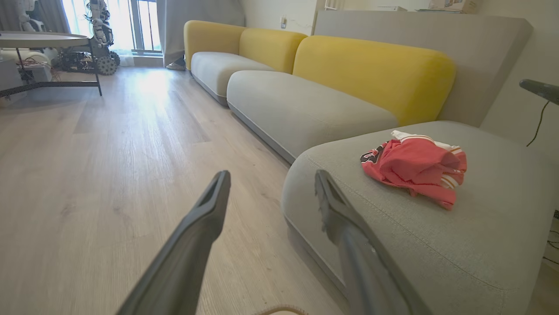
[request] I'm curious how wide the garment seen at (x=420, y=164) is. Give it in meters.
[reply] About 0.113 meters.
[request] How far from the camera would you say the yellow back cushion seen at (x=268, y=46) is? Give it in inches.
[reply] About 80.6 inches.
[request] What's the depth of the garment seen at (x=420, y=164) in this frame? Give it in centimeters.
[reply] About 40.6 centimeters.
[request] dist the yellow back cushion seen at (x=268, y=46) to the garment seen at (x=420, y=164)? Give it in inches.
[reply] About 77.6 inches.
